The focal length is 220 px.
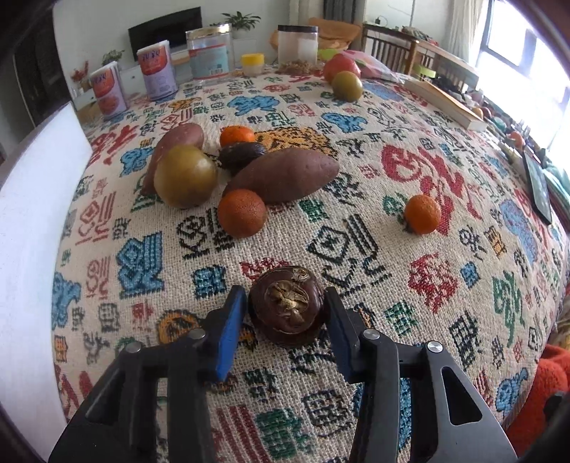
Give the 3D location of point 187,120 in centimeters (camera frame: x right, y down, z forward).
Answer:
(-12.7, -15.5, 24.8)

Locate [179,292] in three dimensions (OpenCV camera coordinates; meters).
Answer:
(-0.065, 0.036, 0.125)

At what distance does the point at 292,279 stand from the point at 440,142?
0.989 ft

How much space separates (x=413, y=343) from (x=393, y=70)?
2229mm

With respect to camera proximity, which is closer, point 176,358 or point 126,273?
point 176,358

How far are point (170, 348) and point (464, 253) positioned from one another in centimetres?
21.6

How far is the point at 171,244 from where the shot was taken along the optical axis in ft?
0.48

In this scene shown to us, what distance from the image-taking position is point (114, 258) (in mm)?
137

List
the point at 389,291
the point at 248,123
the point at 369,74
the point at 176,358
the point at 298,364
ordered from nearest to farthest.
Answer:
the point at 176,358, the point at 298,364, the point at 389,291, the point at 248,123, the point at 369,74

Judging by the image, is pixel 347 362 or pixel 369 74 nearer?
pixel 347 362

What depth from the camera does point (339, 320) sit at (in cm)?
8.7

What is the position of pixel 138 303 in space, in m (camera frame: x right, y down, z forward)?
(-0.096, 0.045, 0.119)

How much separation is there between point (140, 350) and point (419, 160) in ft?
0.95

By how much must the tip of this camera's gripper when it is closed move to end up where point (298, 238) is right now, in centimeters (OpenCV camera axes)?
(1.1, -3.3, 1.7)

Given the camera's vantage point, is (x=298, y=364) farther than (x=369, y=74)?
No

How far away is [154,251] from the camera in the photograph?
0.14m

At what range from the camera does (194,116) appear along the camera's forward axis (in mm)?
254

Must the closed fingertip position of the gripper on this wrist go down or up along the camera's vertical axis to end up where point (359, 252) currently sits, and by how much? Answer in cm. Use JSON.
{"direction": "up", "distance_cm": 2.4}

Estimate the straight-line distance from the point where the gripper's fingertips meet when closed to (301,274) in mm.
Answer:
25

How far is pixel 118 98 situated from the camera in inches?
10.98

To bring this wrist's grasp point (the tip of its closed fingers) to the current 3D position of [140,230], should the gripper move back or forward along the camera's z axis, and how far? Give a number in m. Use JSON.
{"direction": "forward", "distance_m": 0.021}

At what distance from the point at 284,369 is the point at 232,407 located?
37 millimetres

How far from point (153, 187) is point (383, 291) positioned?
0.19 m

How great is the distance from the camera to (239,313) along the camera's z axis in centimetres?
10.4

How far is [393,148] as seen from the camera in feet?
0.70

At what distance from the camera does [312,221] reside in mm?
156

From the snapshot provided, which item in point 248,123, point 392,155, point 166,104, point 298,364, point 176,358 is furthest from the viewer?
point 166,104
